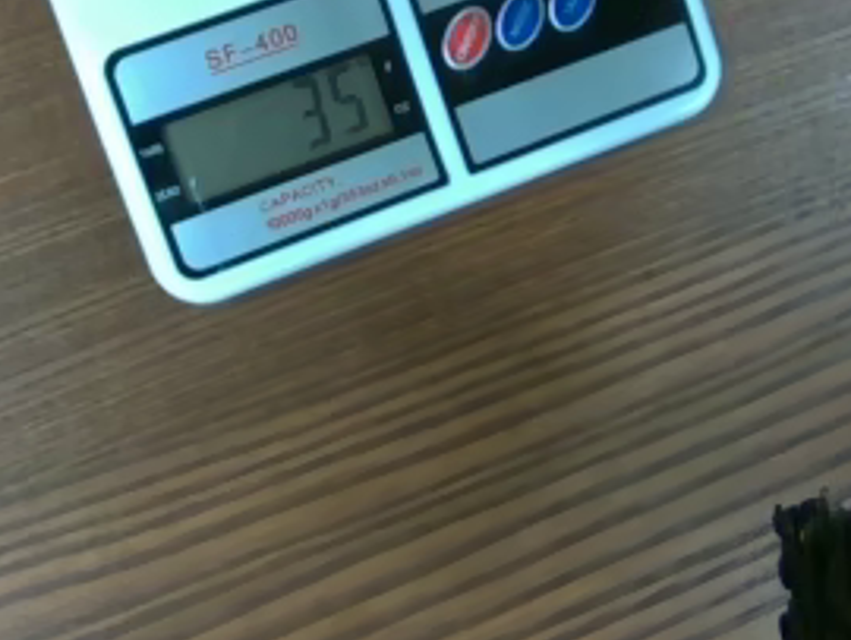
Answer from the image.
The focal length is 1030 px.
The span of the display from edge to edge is 0.021 m.
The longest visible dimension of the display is 0.050 m.
